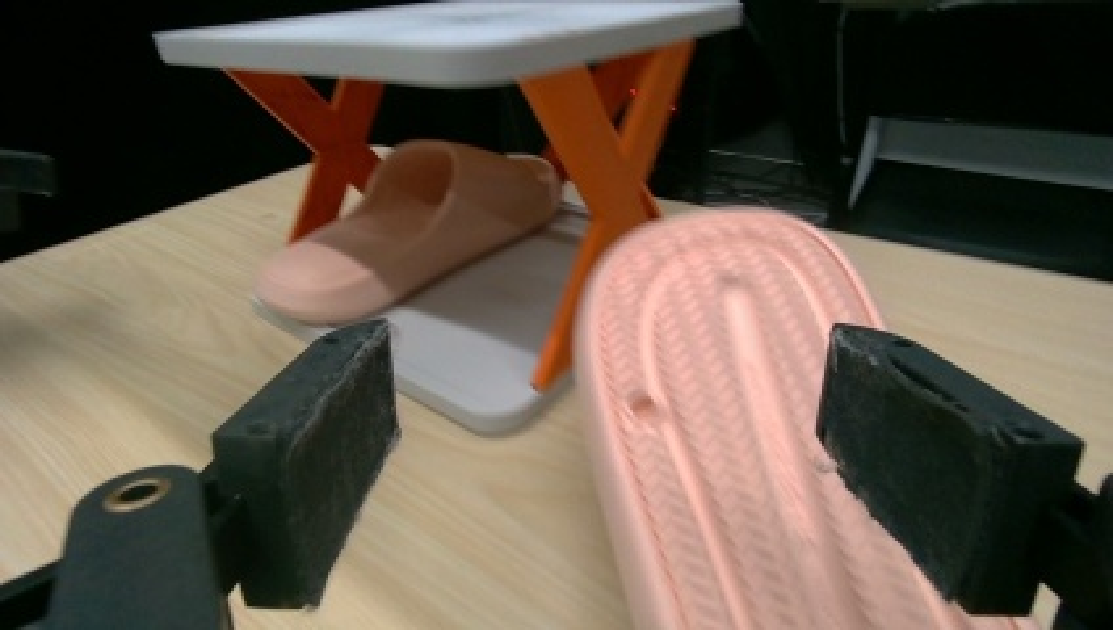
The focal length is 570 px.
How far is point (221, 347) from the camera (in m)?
0.355
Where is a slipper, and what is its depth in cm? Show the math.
Position in the image: (458, 198)
Edges: (257, 298), (529, 155)
Size in pixels = sqrt((529 - 257)^2 + (298 - 155)^2) = 307 px
True size: about 22.8 cm
Distance from the camera = focal length * true size / size in pixels = 570 * 22.8 / 307 = 42.3 cm
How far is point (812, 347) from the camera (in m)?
0.187
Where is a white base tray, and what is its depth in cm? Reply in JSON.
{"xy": [468, 326], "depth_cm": 34.1}
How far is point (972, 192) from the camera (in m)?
1.054
